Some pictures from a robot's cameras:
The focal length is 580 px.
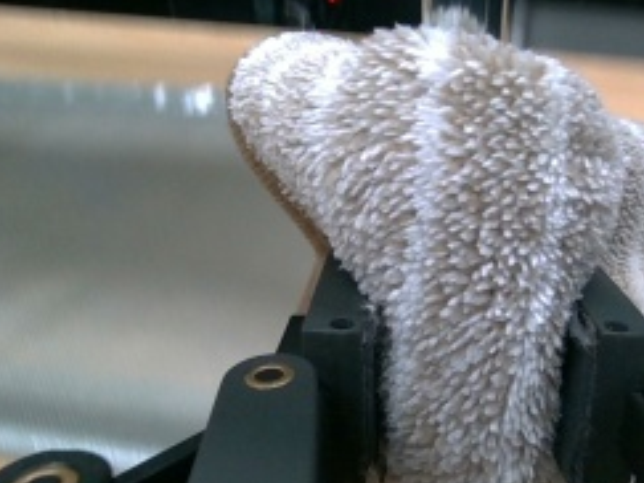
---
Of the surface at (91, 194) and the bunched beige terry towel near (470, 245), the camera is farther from the surface at (91, 194).
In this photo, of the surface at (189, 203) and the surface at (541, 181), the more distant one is the surface at (189, 203).
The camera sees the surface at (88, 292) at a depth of 24.4 centimetres.
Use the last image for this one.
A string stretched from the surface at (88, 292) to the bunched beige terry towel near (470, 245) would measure 20.0 centimetres.
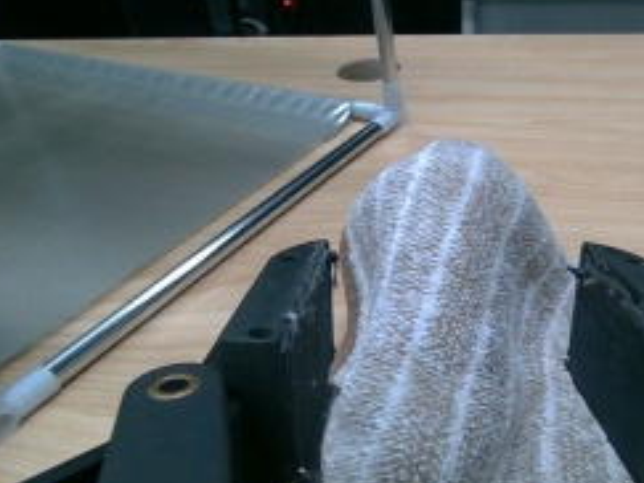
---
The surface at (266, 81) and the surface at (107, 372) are 29.2 centimetres apart.
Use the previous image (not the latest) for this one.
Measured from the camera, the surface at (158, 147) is 34.6 centimetres away.
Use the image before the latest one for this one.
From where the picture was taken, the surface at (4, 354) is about 22.0 centimetres away.
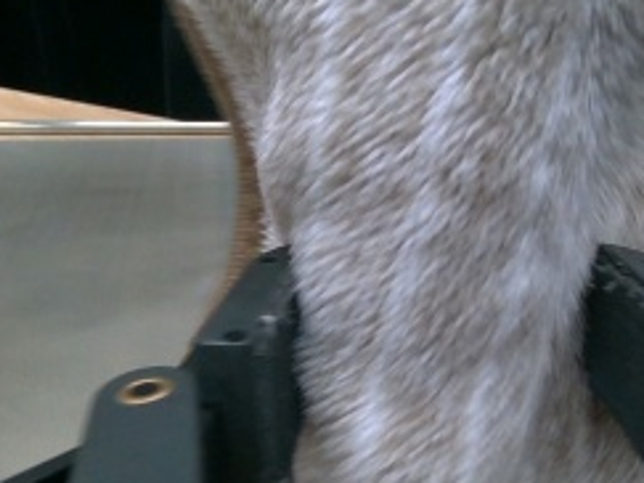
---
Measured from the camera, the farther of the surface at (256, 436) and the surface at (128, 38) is the surface at (128, 38).
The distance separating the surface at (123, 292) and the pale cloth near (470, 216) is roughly 27.1 centimetres.
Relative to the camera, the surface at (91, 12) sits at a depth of 144.6 centimetres.
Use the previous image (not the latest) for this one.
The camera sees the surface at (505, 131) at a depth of 33.3 centimetres.
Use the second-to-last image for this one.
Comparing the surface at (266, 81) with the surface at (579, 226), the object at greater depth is the surface at (266, 81).
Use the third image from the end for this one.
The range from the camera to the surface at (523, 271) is 7.9 centimetres.
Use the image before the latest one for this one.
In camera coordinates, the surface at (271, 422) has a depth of 7.5 centimetres.
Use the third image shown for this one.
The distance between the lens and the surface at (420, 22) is 8.3 centimetres.
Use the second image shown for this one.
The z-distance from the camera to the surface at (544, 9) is 146.2 centimetres.
